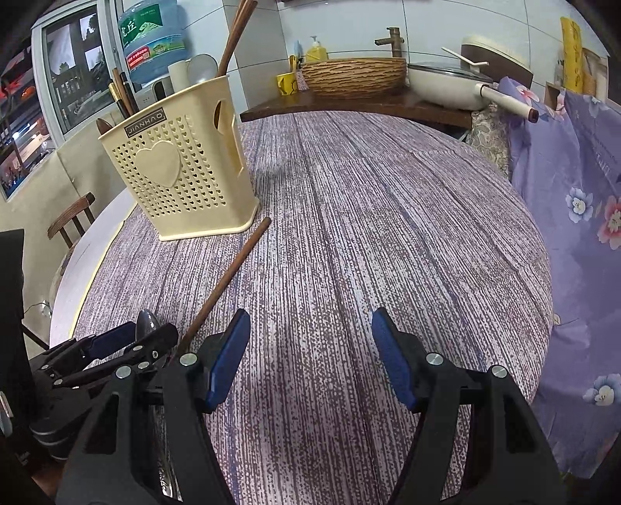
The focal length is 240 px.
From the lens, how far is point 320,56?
2.676ft

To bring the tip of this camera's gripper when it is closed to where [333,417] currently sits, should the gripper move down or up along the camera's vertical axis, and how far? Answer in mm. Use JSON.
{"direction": "down", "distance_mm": 60}

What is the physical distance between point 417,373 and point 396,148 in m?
0.354

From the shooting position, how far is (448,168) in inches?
11.04

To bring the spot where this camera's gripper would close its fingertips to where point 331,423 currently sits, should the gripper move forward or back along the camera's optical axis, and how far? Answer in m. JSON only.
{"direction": "back", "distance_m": 0.018}

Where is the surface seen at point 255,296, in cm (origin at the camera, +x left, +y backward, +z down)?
(4.4, -18.4, 3.6)

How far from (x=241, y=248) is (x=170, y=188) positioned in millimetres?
97

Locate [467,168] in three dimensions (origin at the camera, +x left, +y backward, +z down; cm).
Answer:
(-22.7, -27.9, -12.0)

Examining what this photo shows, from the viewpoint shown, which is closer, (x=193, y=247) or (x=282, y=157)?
(x=193, y=247)

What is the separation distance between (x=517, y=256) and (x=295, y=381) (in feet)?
0.720

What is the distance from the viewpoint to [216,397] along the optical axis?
63 mm

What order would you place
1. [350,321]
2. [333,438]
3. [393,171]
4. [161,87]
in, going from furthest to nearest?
[161,87], [393,171], [350,321], [333,438]

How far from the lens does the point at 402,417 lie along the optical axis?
10.6cm

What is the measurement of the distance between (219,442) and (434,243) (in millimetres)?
226

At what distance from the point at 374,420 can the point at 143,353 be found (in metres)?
0.140

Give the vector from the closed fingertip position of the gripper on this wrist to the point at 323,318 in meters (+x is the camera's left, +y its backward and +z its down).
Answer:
(-0.007, -0.033, 0.011)

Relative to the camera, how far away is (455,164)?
288 millimetres

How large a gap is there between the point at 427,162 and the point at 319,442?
1.134 ft

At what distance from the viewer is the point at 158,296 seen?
19.7cm

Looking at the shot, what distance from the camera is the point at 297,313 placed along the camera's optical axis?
16.9 centimetres

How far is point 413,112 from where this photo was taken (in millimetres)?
545

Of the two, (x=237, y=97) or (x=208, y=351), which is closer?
(x=208, y=351)

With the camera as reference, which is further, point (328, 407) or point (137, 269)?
point (137, 269)

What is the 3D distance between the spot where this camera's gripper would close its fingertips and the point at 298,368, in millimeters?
41

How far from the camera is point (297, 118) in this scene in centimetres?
52.8

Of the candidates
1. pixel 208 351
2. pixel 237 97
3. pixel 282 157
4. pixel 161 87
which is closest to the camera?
pixel 208 351

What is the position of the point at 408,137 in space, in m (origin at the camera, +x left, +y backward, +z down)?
(-0.175, -0.371, -0.204)
